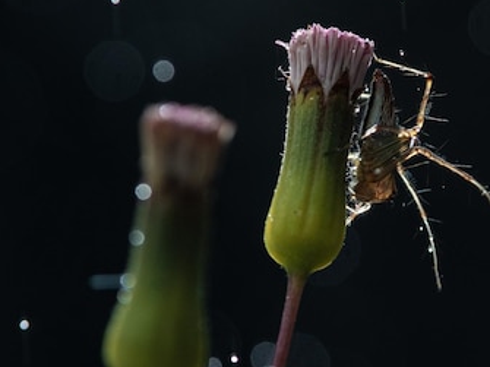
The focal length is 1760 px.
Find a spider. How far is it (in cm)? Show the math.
Location: (394, 154)
Opposite edges: (376, 57), (438, 288)
Size in the image = sqrt((438 - 376)^2 + (288 - 57)^2) = 239 px
Actual size: about 1.4 cm
Distance from the camera = focal length * actual size / size in the image = 1760 * 1.4 / 239 = 10.3 cm
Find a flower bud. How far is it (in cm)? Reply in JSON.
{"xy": [168, 259], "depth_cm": 7.5}
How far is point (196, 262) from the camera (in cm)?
7.5
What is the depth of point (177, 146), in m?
0.072
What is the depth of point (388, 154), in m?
0.102
